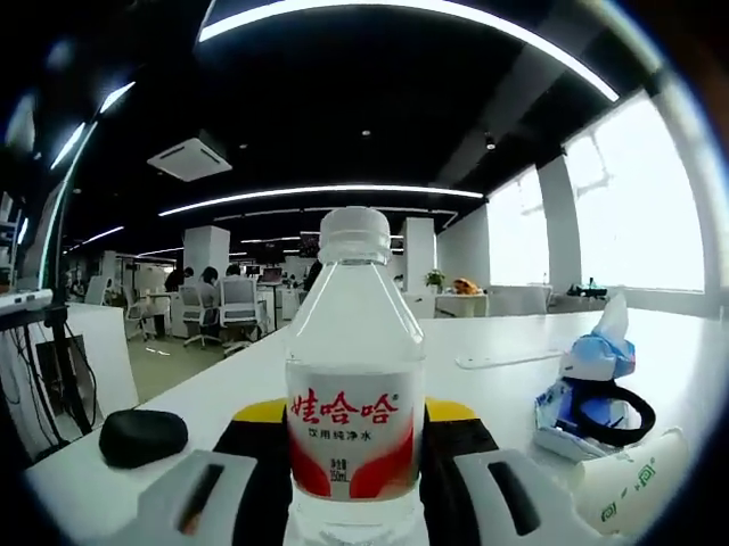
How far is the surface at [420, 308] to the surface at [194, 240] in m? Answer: ~4.38 meters
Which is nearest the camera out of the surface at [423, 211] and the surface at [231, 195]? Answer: the surface at [231, 195]
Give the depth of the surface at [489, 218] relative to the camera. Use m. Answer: ~4.00 meters
